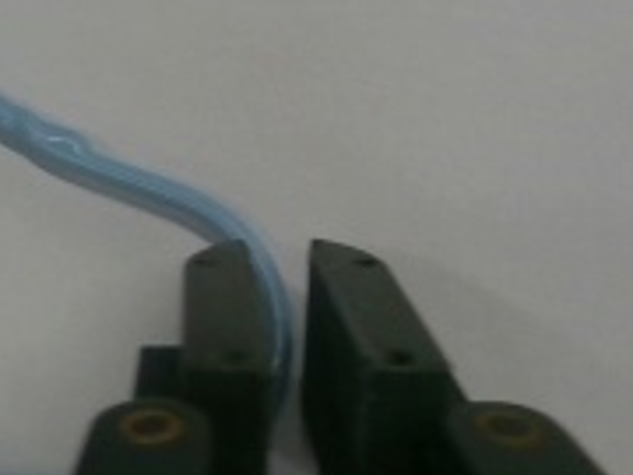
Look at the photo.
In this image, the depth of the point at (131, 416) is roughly seven centimetres.
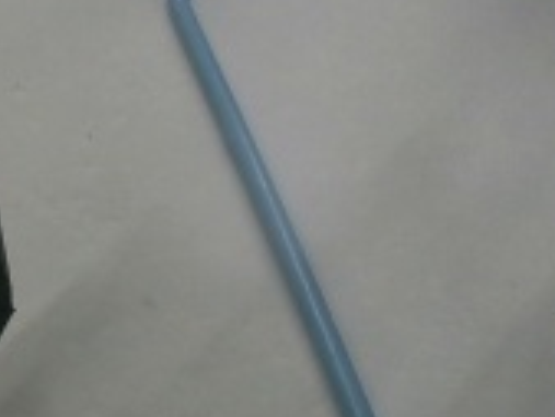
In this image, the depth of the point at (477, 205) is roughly fourteen centimetres.
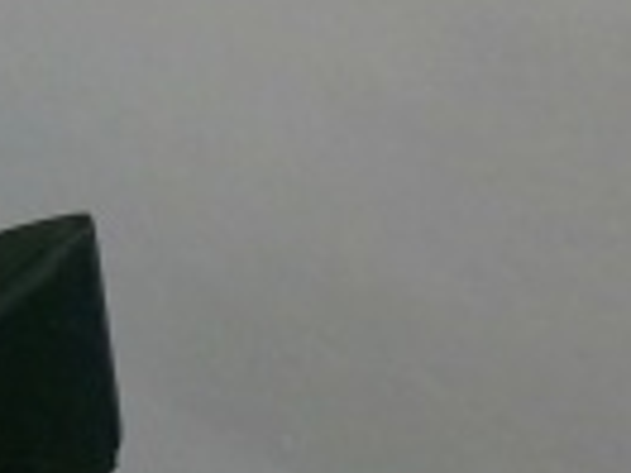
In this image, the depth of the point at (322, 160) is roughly twenty-three centimetres.
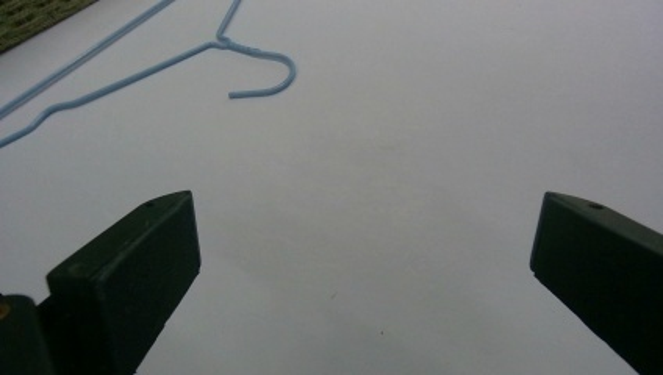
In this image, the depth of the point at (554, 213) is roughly eight centimetres.
